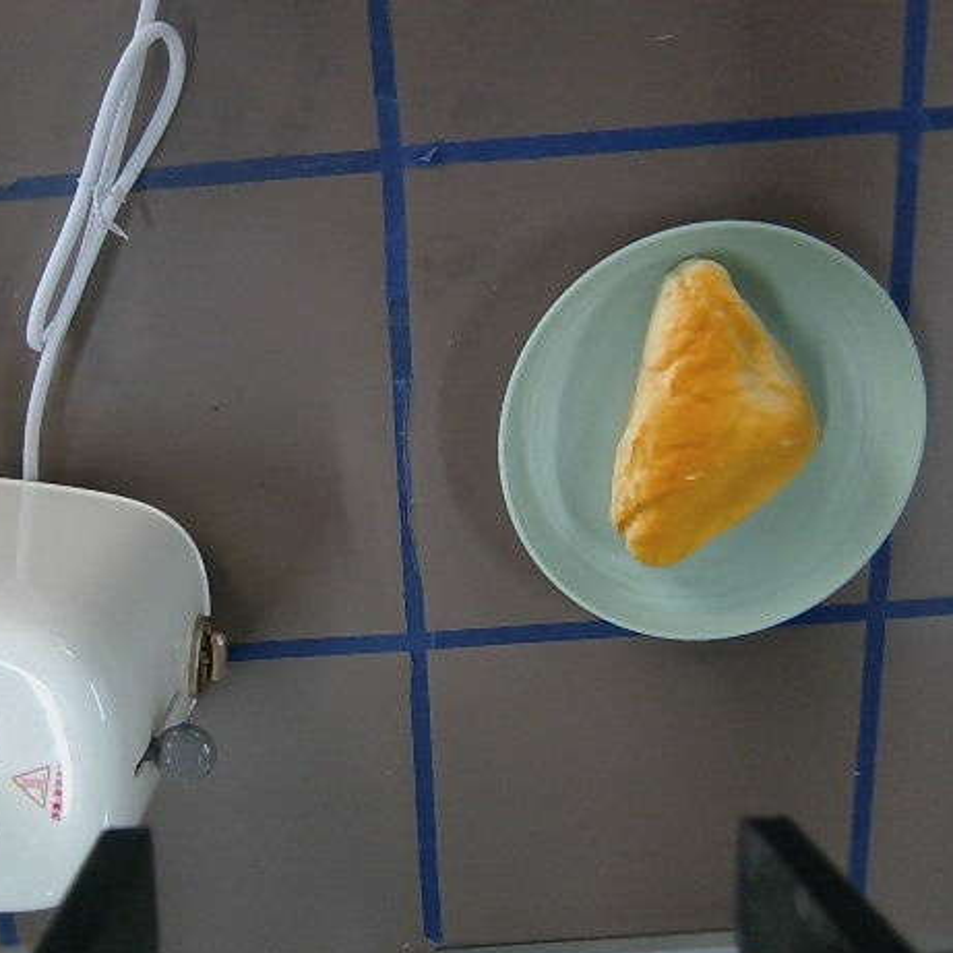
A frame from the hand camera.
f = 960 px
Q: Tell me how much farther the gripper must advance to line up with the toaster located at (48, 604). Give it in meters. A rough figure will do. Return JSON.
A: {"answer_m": 0.20}
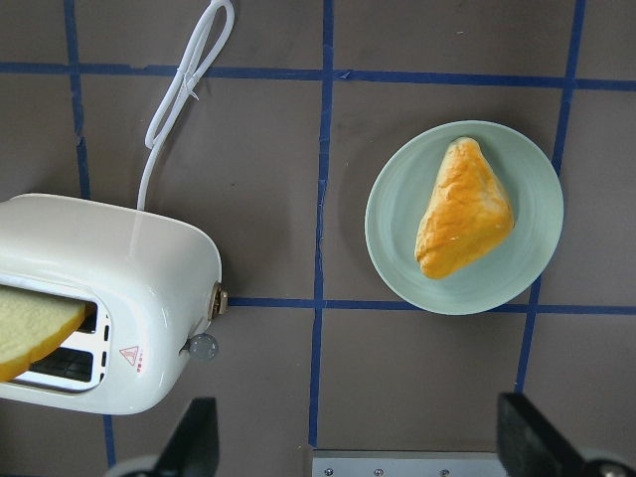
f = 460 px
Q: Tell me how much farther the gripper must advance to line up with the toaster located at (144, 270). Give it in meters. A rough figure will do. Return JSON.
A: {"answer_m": 0.20}
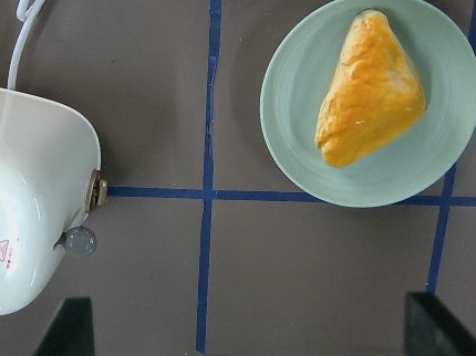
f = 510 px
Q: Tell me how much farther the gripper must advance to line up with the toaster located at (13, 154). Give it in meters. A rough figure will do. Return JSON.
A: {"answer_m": 0.20}
